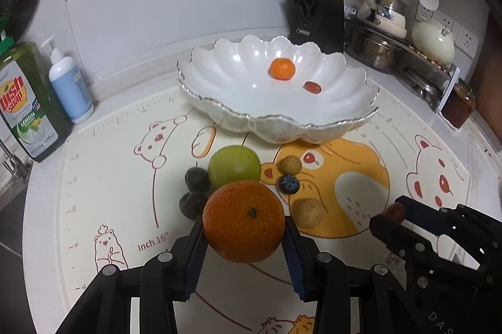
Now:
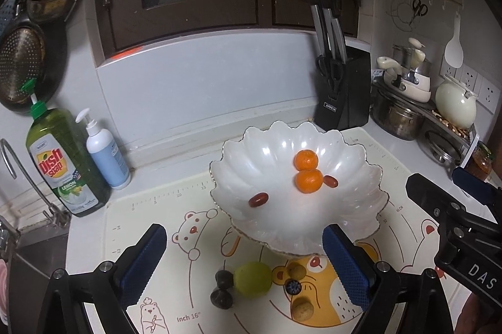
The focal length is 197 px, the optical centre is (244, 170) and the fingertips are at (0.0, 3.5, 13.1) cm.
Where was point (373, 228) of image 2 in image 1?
[368, 111]
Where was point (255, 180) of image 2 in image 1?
[227, 84]
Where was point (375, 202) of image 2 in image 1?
[365, 95]
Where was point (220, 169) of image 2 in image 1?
[190, 70]
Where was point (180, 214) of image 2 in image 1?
[144, 127]
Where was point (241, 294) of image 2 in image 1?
[220, 188]
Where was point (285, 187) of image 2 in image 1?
[262, 88]
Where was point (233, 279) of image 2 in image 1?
[208, 175]
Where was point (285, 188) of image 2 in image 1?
[262, 89]
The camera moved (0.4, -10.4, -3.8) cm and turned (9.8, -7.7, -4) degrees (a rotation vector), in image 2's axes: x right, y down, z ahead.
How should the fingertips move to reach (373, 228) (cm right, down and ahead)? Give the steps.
In image 1: (368, 111)
Lens distortion: too large to triangulate
Estimated depth ≈ 20.8 cm
Right of the camera ≈ 16.8 cm
Down from the camera ≈ 7.6 cm
Offset = (right, down, depth) - fingertips = (16.8, 7.6, 20.8) - (0.0, 3.5, 13.1) = (16.8, 4.1, 7.7) cm
Would closing now pinch that exact spot? no
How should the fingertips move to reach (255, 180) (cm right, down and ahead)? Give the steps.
In image 1: (227, 84)
Lens distortion: too large to triangulate
Estimated depth ≈ 36.1 cm
Right of the camera = (x - centre x) · depth / focal length = (255 - 244) · 36.1 / 197 = 2.0 cm
Down from the camera = (y - centre y) · depth / focal length = (180 - 170) · 36.1 / 197 = 1.8 cm
Offset = (right, down, depth) - fingertips = (2.0, 1.8, 36.1) - (0.0, 3.5, 13.1) = (2.0, -1.7, 23.0) cm
Would closing now pinch that exact spot? no
